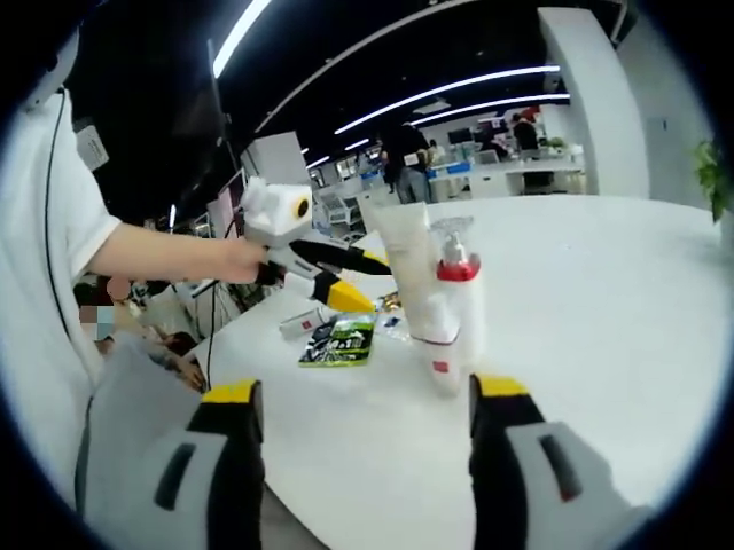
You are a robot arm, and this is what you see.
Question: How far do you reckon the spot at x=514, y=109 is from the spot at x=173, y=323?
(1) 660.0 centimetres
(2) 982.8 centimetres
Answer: 1

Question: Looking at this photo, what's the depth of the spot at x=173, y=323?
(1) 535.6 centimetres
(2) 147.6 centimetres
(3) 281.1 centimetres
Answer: 2

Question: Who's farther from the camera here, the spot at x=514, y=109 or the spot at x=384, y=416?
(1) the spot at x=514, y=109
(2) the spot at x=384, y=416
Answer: 1

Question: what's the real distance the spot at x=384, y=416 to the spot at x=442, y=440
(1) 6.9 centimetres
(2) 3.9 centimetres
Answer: 1

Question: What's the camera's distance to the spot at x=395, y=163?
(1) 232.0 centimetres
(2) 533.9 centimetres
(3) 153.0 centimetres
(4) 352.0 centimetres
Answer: 1

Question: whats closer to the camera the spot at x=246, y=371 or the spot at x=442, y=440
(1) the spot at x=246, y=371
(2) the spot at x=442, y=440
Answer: 2

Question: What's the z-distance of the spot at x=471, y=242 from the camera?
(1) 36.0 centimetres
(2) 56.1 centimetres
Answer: 2

